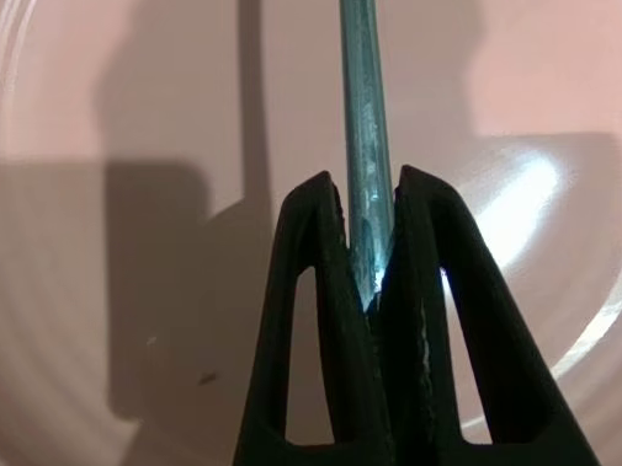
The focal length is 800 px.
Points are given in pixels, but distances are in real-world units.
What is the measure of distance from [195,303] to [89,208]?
0.102ft

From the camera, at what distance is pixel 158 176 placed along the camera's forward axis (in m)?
0.17

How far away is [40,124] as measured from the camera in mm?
174

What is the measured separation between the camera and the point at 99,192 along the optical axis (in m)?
0.17

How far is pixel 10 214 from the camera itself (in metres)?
0.17

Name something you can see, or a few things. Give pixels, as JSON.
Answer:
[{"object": "slim grey metal spoon", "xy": [356, 19]}]

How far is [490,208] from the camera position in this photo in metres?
0.17

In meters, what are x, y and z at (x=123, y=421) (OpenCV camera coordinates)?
(-0.041, 0.041, 0.172)

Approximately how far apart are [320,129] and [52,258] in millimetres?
65

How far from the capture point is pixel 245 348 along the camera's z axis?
175 mm

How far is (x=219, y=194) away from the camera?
17.4 centimetres

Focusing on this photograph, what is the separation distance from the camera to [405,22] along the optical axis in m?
0.17

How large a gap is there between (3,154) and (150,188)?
0.03 meters

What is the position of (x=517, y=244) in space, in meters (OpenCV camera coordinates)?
(0.044, 0.002, 0.174)

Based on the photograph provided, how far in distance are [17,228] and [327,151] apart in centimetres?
6.9
